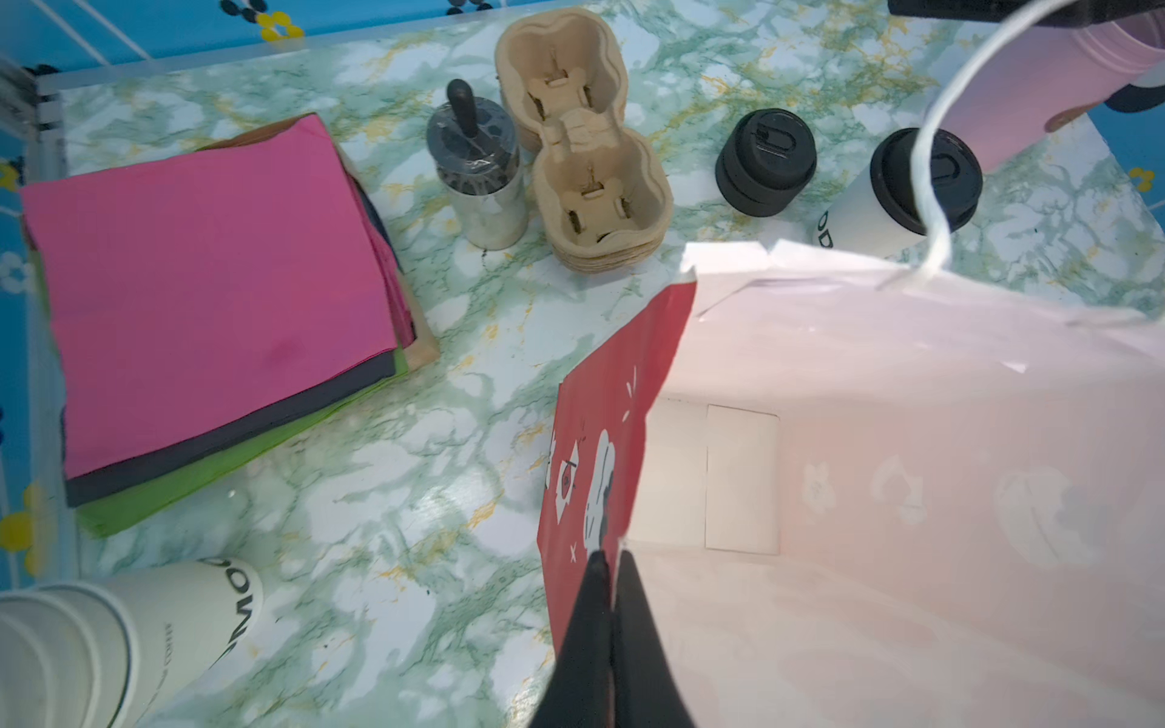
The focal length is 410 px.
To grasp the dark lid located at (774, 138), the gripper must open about 7.5 cm.
